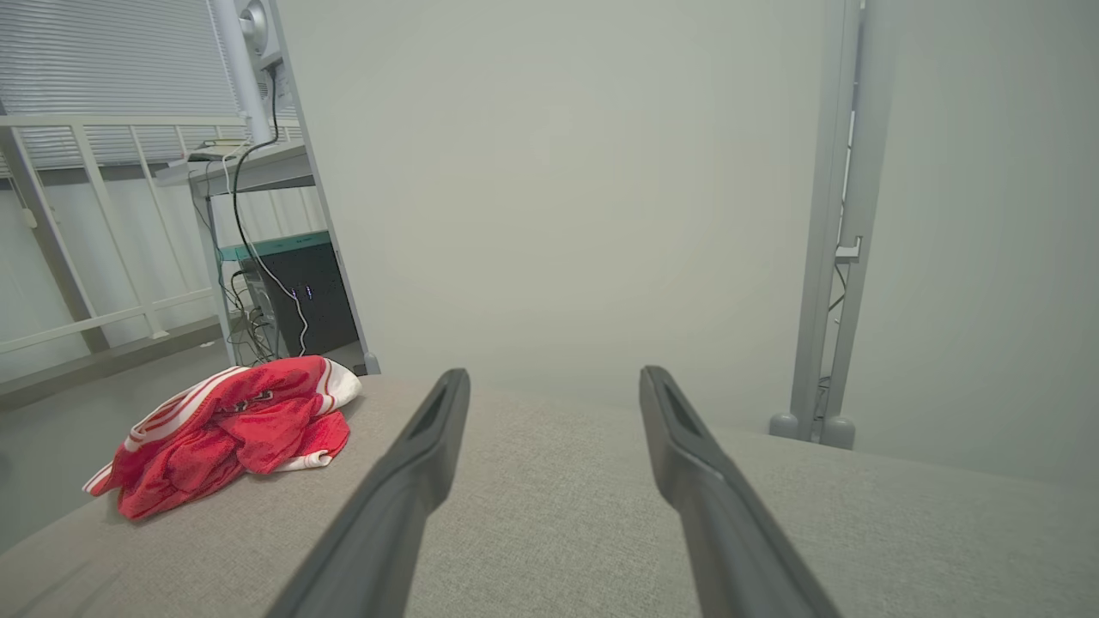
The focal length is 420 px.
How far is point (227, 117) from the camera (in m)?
1.732
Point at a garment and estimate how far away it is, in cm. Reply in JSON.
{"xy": [231, 429], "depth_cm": 37.9}
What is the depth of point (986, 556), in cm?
23.8
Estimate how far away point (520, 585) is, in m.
0.247
